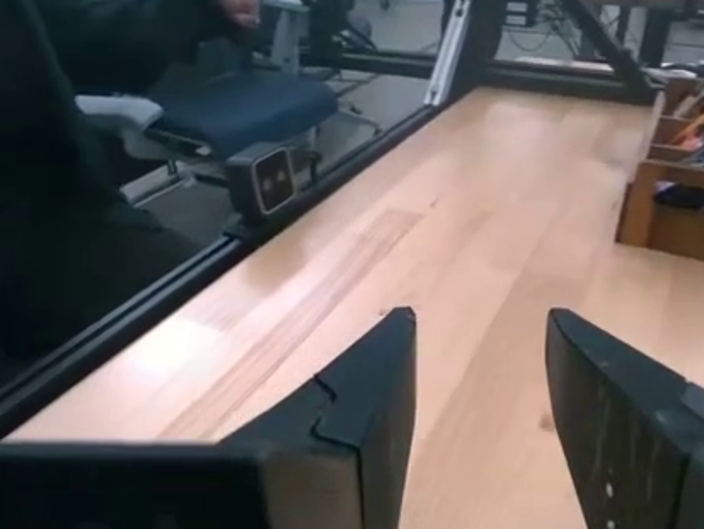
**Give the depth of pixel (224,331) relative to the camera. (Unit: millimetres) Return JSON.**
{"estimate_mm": 347}

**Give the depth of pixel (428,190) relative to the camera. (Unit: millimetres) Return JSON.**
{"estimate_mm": 487}

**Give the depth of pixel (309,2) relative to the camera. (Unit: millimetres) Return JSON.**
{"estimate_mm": 824}

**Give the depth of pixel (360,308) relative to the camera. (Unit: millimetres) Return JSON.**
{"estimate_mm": 354}

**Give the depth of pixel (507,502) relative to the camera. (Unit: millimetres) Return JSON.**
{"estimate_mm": 231}

